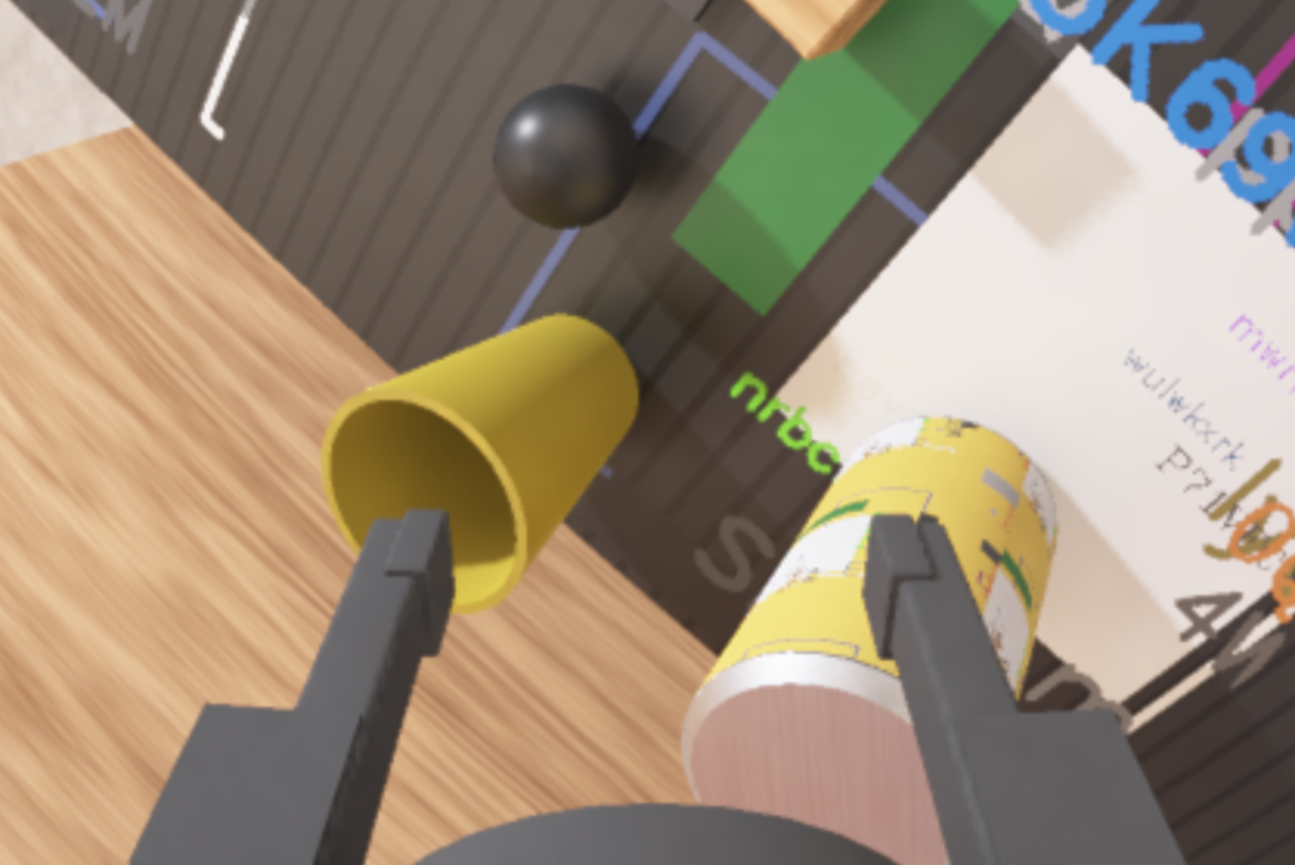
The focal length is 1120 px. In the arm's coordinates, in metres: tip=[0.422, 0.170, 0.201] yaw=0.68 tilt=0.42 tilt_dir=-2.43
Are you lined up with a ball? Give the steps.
Ball: at (565, 156)
Where the gripper would land: (879, 289)
Gap right in the picture ≈ -0.074 m
Gap up in the picture ≈ 0.036 m
Picture right, in the arm's axes = (cos(yaw), sin(yaw)) = (cos(0.68), sin(0.68)) = (0.778, 0.629)
Picture up, in the arm's axes = (-sin(yaw), cos(yaw)) = (-0.629, 0.778)
Move = gap right × picture right + gap up × picture up = -0.074 × (0.778, 0.629) + 0.036 × (-0.629, 0.778) = (-0.080, -0.019) m
Goal = tip + move = (0.422, 0.170) + (-0.080, -0.019) = (0.342, 0.151) m
Distance to move = √((-0.080)² + (-0.019)²) = 0.082 m
Lined up (within 0.02 m)? 0.082 ≥ 0.02, so no
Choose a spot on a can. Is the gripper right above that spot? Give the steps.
Can: at (819, 668)
Where the gripper would land: (879, 289)
Gap right in the picture ≈ 0.023 m (measured in the arm's xy plane; from this camera angle, the point appears left of the landing spot)
Gap up in the picture ≈ -0.034 m
Picture right, in the arm's axes = (cos(yaw), sin(yaw)) = (cos(0.68), sin(0.68)) = (0.778, 0.629)
Picture up, in the arm's axes = (-sin(yaw), cos(yaw)) = (-0.629, 0.778)
Move = gap right × picture right + gap up × picture up = 0.023 × (0.778, 0.629) + (-0.034) × (-0.629, 0.778) = (0.039, -0.012) m
Goal = tip + move = (0.422, 0.170) + (0.039, -0.012) = (0.461, 0.158) m
Distance to move = √(0.039² + (-0.012)²) = 0.041 m
Lined up (within 0.02 m)? 0.041 ≥ 0.02, so no
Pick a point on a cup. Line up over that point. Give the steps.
Cup: at (522, 420)
Where the gripper would land: (879, 289)
Gap right in the picture ≈ -0.072 m
Gap up in the picture ≈ -0.025 m
Picture right, in the arm's axes = (cos(yaw), sin(yaw)) = (cos(0.68), sin(0.68)) = (0.778, 0.629)
Picture up, in the arm's axes = (-sin(yaw), cos(yaw)) = (-0.629, 0.778)
Move = gap right × picture right + gap up × picture up = -0.072 × (0.778, 0.629) + (-0.025) × (-0.629, 0.778) = (-0.040, -0.065) m
Goal = tip + move = (0.422, 0.170) + (-0.040, -0.065) = (0.382, 0.105) m
Distance to move = √((-0.040)² + (-0.065)²) = 0.076 m
Lined up before the move (within 0.02 m)? 0.076 ≥ 0.02, so no
